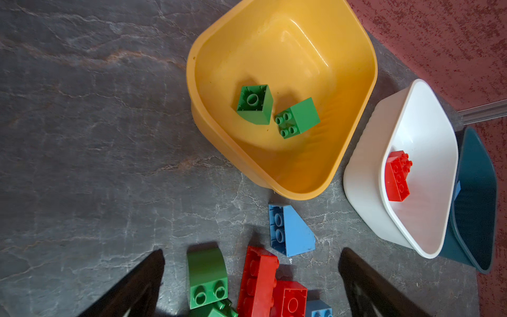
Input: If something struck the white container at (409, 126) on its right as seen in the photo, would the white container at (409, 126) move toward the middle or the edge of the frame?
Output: The middle.
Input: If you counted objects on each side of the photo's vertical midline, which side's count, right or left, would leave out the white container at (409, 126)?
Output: Left.
